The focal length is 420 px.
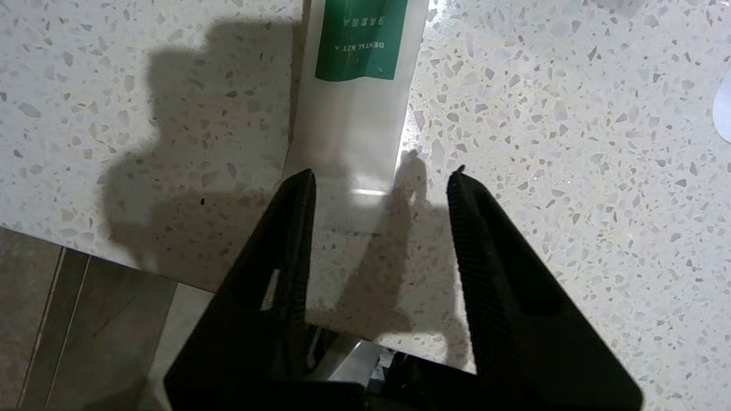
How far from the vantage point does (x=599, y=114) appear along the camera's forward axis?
165mm

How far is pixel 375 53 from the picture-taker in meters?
0.13

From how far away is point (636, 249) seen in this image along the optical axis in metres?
0.18

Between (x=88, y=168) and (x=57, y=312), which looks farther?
(x=57, y=312)

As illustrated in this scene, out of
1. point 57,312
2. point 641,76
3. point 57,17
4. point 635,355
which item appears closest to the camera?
point 57,17

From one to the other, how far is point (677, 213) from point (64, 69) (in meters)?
0.24

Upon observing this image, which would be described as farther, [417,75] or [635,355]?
[635,355]

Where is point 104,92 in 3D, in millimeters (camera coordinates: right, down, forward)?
(-93, -40, 145)

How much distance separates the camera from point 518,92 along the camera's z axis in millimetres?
160

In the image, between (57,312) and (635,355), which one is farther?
(57,312)

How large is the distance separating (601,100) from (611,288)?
0.257 ft

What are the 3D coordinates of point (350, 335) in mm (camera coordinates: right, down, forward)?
(-6, 55, 175)

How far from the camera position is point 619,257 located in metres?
0.18

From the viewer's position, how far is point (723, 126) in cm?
17.2

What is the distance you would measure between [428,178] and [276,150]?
0.06m

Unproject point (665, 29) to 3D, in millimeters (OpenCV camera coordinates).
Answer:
(113, -66, 162)

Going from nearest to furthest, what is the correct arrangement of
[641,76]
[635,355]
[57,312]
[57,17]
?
[57,17]
[641,76]
[635,355]
[57,312]

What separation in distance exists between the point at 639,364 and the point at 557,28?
0.484 ft

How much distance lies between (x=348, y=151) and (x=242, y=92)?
4.4cm

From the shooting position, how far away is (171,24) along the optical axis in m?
0.14

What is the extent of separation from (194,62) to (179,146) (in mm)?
30

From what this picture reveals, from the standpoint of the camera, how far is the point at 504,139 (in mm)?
163

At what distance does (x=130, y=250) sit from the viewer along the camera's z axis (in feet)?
0.51
